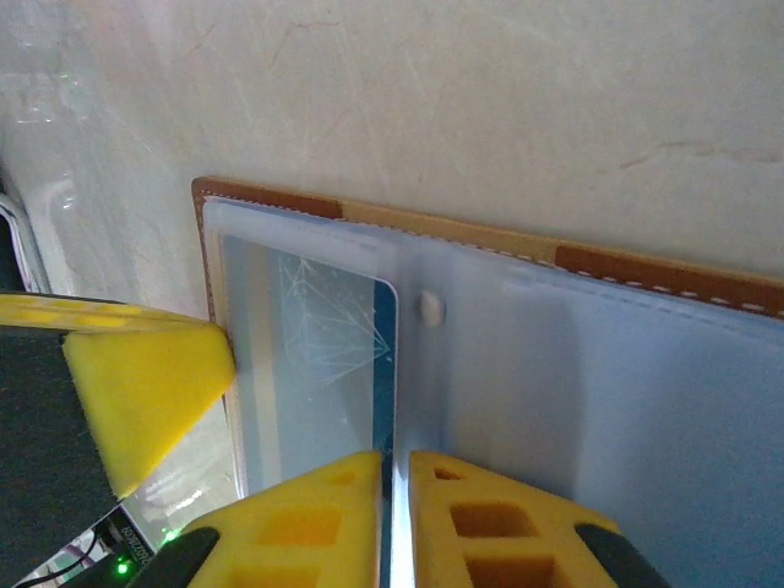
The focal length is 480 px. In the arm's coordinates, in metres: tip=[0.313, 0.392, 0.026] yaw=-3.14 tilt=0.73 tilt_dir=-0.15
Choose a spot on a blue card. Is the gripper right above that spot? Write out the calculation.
Blue card: pixel (319, 343)
Going straight down, the gripper lands at: (426, 451)
Error right in the image ≈ -0.026 m
Error up in the image ≈ 0.018 m
Image right, in the arm's axes = (cos(yaw), sin(yaw)) = (cos(-3.14), sin(-3.14)) = (-1.000, -0.002)
Image up, in the arm's axes = (-sin(yaw), cos(yaw)) = (0.002, -1.000)
Move = error right × image right + error up × image up = -0.026 × (-1.000, -0.002) + 0.018 × (0.002, -1.000) = (0.026, -0.018) m
Goal = tip + move = (0.313, 0.392) + (0.026, -0.018) = (0.339, 0.374) m
Distance to move = √(0.026² + (-0.018)²) = 0.032 m
Lined up (within 0.02 m)? 0.032 ≥ 0.02, so no
